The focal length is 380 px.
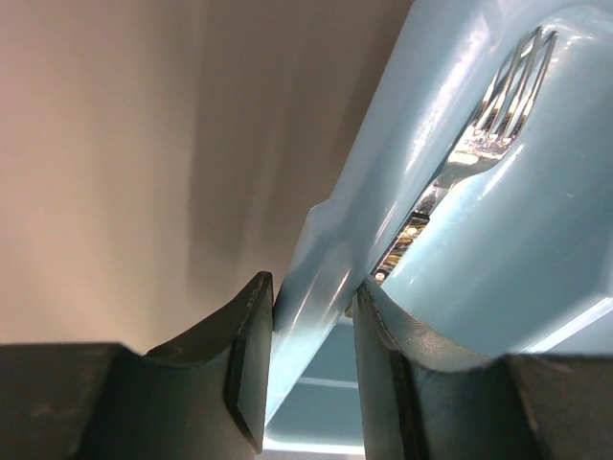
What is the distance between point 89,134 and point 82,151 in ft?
0.04

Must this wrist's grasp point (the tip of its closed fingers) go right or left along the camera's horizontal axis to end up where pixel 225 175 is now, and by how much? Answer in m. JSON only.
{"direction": "left", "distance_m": 0.046}

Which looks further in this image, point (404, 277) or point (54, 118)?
point (404, 277)

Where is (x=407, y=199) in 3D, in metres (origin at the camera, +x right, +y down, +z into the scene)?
(0.028, -0.009, 0.109)

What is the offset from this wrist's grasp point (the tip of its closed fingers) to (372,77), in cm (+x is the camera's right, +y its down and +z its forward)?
(2.5, -8.4, 0.9)

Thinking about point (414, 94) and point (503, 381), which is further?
point (414, 94)

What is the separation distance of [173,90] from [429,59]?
4.52 inches

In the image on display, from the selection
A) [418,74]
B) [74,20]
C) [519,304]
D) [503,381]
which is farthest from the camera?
[519,304]

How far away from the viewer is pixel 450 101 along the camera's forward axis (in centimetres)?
9.4

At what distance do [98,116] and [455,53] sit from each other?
15.5 cm

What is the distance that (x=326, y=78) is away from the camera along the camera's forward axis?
0.520 ft

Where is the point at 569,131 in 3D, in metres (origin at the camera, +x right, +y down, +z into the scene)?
(0.113, -0.043, 0.161)

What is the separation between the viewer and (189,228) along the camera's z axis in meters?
0.23

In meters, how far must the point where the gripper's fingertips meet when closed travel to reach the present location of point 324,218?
0.04

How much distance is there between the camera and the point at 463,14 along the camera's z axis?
0.282 feet

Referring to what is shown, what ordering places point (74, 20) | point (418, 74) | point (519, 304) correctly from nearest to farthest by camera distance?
point (418, 74)
point (74, 20)
point (519, 304)

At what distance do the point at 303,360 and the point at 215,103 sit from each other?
11.7cm

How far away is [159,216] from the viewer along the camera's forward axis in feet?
0.71

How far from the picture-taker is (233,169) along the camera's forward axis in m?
0.19

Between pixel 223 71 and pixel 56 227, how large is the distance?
14.9cm

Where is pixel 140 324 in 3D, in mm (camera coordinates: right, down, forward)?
(-141, 77, 307)

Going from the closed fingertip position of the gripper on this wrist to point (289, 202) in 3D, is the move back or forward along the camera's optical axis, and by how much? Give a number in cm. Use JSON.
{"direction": "forward", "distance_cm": 6.3}

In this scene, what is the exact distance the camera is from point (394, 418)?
0.07 meters

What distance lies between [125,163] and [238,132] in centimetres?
6.2

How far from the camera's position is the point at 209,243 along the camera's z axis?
23.6 cm

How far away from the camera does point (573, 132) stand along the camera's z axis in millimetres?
161

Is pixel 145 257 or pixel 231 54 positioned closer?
pixel 231 54
